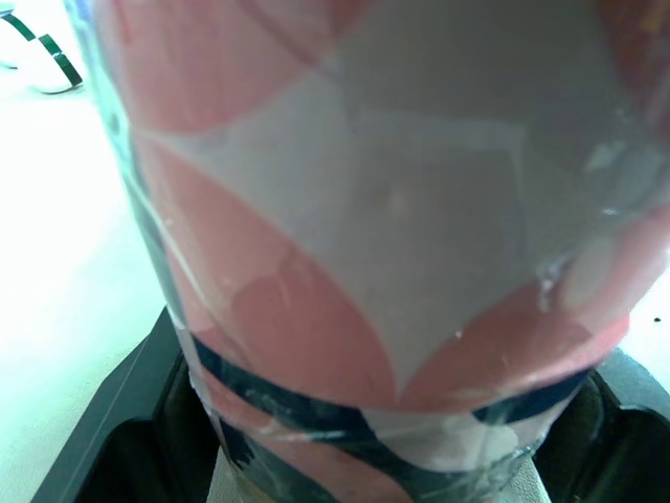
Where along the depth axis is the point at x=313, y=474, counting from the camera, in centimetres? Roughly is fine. 6
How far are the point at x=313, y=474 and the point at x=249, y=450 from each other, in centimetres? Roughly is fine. 1
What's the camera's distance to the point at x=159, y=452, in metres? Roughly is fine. 0.06
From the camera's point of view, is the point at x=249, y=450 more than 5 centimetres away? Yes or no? Yes.
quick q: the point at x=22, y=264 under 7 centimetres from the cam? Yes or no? No.
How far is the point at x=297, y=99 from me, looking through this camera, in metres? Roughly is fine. 0.04
